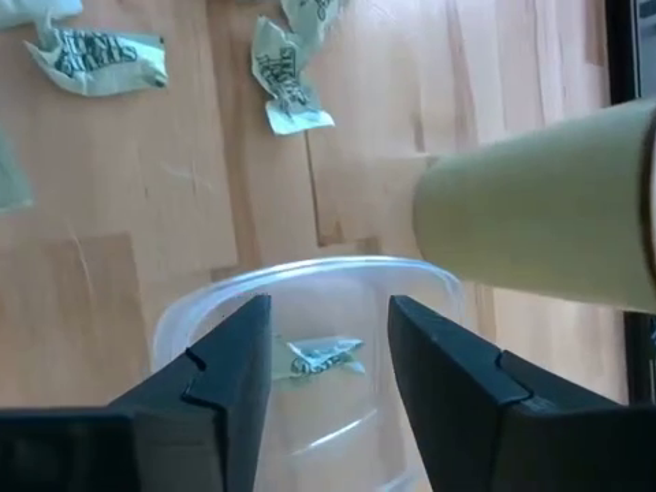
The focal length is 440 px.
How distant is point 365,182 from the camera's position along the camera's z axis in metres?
0.237

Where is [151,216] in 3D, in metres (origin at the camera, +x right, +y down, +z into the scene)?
(-0.068, -0.011, 0.168)

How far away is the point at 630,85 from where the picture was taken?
1.385ft

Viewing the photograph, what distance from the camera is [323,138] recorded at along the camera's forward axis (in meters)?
0.220

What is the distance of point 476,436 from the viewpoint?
7.0 centimetres

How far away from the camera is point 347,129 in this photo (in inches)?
9.03

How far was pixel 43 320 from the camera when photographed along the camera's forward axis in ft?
0.476

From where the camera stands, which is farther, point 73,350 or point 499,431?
point 73,350

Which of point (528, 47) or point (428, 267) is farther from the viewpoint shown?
point (528, 47)

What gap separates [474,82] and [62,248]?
263 mm

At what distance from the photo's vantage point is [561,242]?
196 millimetres

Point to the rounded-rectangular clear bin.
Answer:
(315, 267)

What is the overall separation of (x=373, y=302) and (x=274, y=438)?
8.5cm

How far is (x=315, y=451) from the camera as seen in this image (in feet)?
0.713

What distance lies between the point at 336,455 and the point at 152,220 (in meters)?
0.148

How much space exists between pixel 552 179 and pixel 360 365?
0.415 ft

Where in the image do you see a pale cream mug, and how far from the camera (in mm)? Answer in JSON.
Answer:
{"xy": [547, 220], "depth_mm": 199}

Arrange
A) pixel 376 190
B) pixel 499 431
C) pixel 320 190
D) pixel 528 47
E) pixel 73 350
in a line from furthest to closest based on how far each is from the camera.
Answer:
pixel 528 47 > pixel 376 190 > pixel 320 190 > pixel 73 350 > pixel 499 431

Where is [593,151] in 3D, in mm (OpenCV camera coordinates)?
(108, -39, 187)
